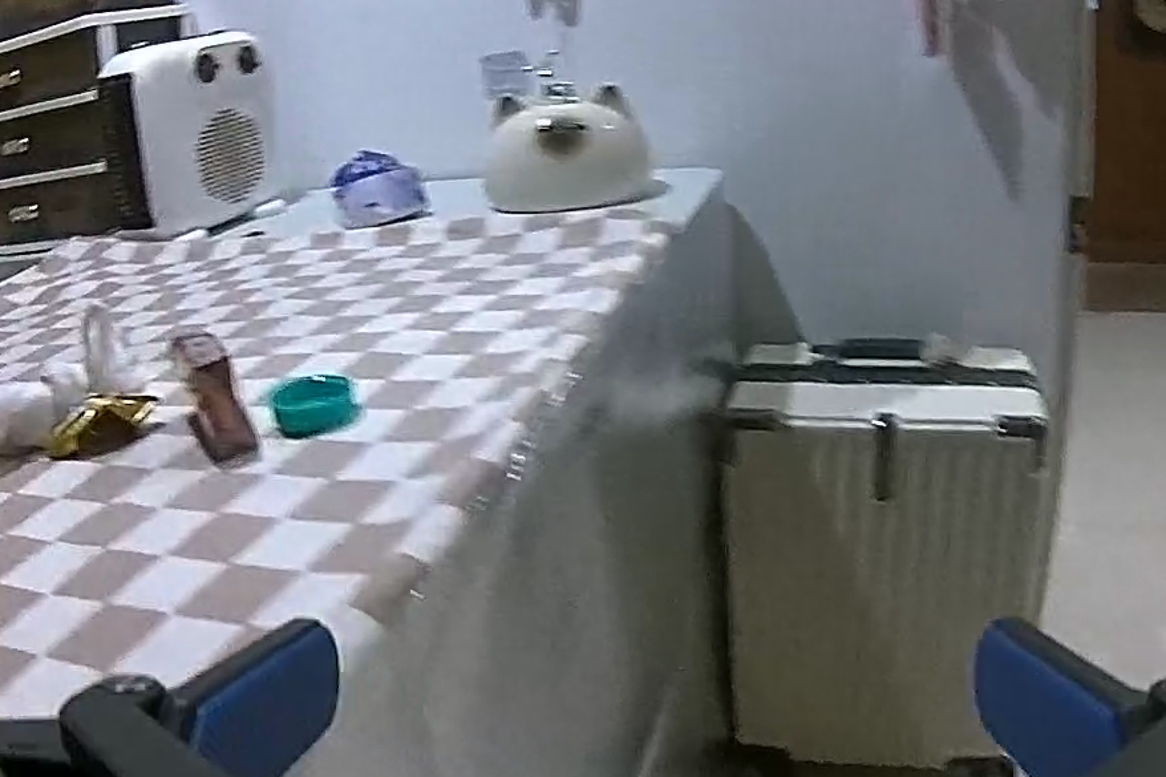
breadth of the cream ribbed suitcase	34 cm
